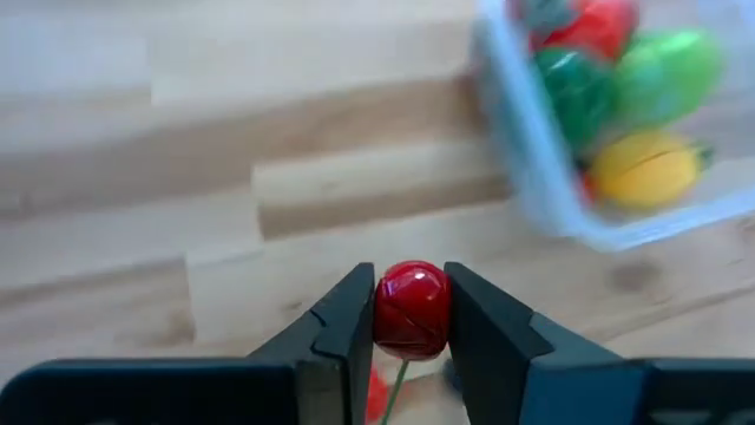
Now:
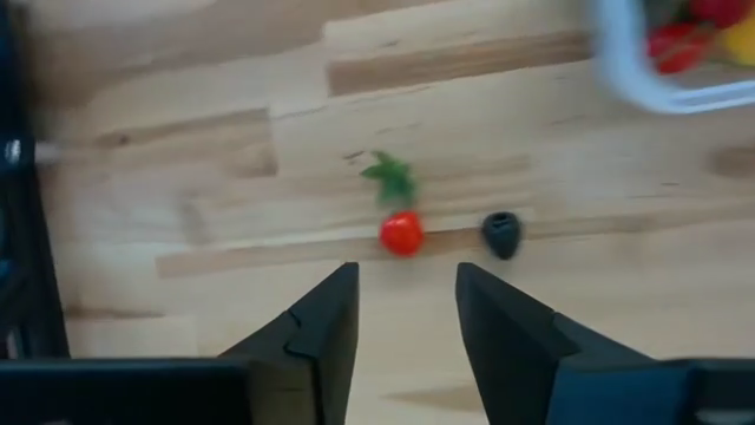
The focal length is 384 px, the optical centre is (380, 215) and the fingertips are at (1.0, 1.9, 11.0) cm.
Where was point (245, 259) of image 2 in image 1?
out of view
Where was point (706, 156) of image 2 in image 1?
[608, 276]
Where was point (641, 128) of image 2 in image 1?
[557, 256]
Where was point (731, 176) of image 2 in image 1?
[630, 292]
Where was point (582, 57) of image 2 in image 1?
[504, 197]
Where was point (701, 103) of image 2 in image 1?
[629, 238]
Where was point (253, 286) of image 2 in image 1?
out of view
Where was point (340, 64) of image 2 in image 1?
[273, 207]
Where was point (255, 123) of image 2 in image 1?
[167, 276]
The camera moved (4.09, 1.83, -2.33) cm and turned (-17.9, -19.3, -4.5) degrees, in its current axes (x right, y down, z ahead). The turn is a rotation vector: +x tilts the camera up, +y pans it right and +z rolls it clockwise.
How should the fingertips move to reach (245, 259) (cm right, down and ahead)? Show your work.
Same point in image 1: out of view, so can't triangulate
Depth ≈ 25.4 cm
Right of the camera = (x − centre x) × depth ÷ focal length = (245 − 380) × 25.4 ÷ 384 = -8.9 cm
Down from the camera = (y − centre y) × depth ÷ focal length = (259 − 215) × 25.4 ÷ 384 = 2.9 cm
From the fingertips = (right, down, depth) − fingertips = (-8.9, 2.9, 25.4) − (1.0, 1.9, 11.0) = (-9.9, 1.0, 14.4) cm
Is that point where the fingertips would close? no
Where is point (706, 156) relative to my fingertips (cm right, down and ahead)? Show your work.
Same point in image 1: (608, 276)
Lens distortion: small
Corrected for the turn = (608, 276) rotated by (17.9, 19.3, 4.5) degrees = (830, 184)
Shift in x = 830 − 706 = 124 px
Pixels from centre = 830 − 380 = 450 px
Depth = (focal length × move right − pixels from centre × move ahead) ÷ shift = (384 × 4.09 − 450 × (-2.33)) ÷ 124 = (1570.56 − (-1048.5)) ÷ 124 = 2619.06 ÷ 124 = 21.1 cm
Right of the camera ≈ 18.2 cm
Down from the camera ≈ -3.3 cm
From the fingertips = (right, down, depth) − fingertips = (18.2, -3.3, 21.1) − (1.0, 1.9, 11.0) = (17.2, -5.2, 10.1) cm
Is that point where the fingertips would close? no
